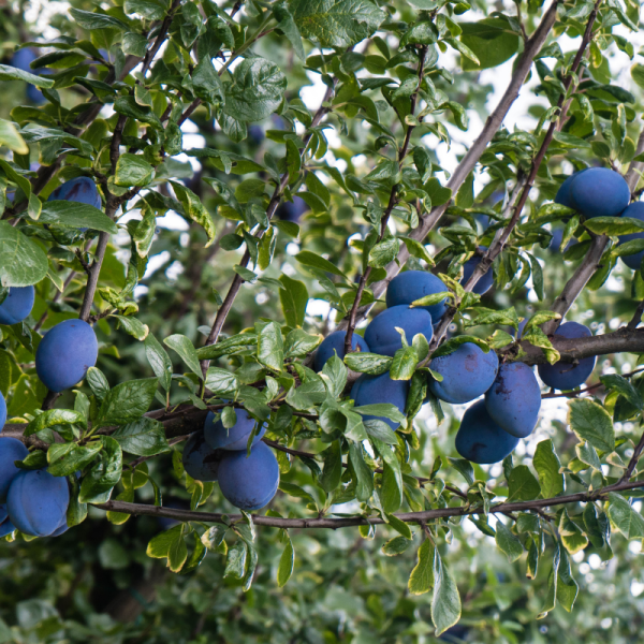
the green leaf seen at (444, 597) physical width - 0.016 metres
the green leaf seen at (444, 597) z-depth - 0.552 metres
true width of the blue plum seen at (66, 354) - 0.030 metres
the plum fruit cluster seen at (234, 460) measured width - 0.055 metres
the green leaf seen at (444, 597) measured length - 0.046 metres
